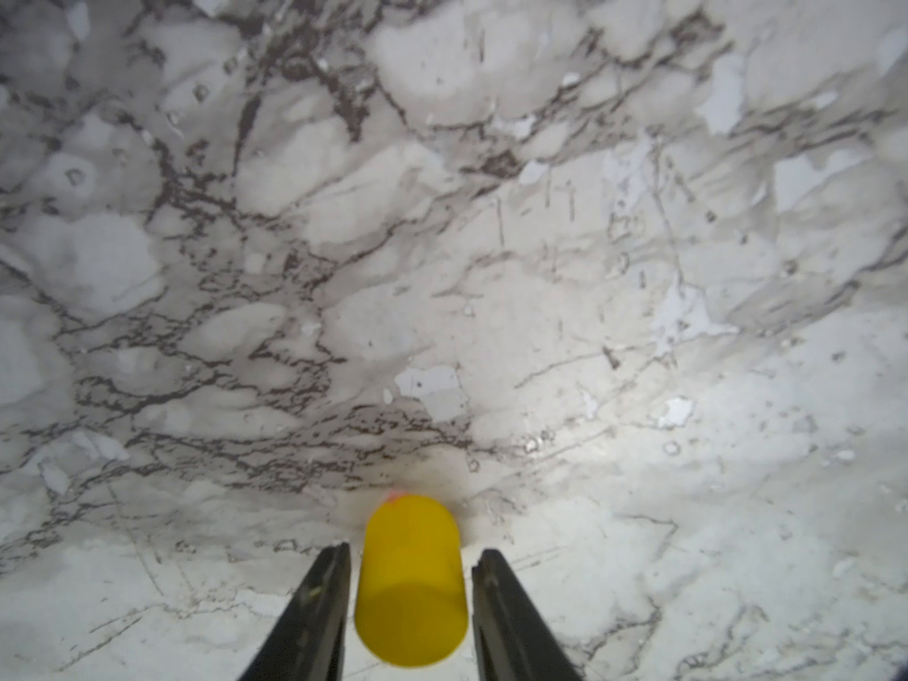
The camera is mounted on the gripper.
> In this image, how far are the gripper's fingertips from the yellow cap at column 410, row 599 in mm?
14 millimeters.
